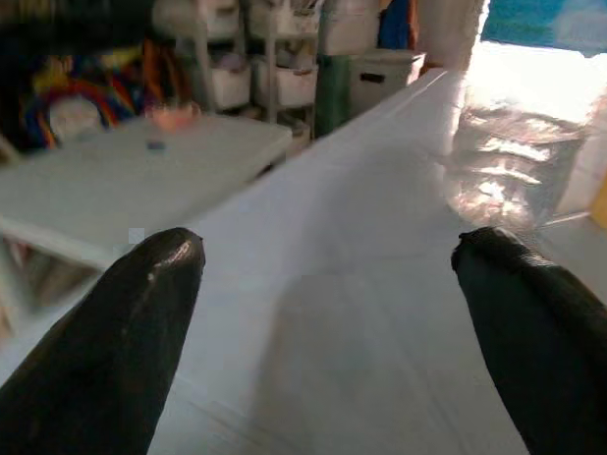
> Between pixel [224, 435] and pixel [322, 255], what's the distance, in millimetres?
91 millimetres
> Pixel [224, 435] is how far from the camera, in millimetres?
114 millimetres
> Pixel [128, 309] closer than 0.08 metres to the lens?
yes
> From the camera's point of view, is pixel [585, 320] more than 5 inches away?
no
